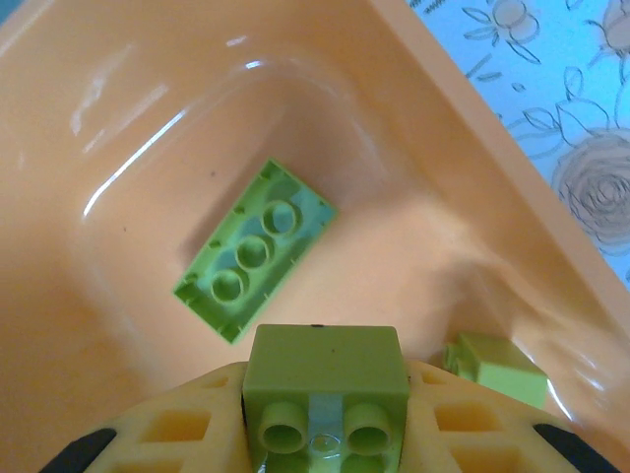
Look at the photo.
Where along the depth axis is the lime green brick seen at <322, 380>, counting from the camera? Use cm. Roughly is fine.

Roughly 7 cm

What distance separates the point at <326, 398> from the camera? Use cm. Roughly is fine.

Roughly 7 cm

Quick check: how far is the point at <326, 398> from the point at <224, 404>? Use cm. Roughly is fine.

Roughly 2 cm

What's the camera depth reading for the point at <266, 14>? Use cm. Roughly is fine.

Roughly 12 cm

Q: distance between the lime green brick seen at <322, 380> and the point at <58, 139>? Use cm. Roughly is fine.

Roughly 12 cm

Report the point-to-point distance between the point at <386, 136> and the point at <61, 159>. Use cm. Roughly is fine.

Roughly 11 cm

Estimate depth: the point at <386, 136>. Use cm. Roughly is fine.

Roughly 14 cm

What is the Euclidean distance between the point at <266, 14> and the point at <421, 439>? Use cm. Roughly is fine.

Roughly 13 cm

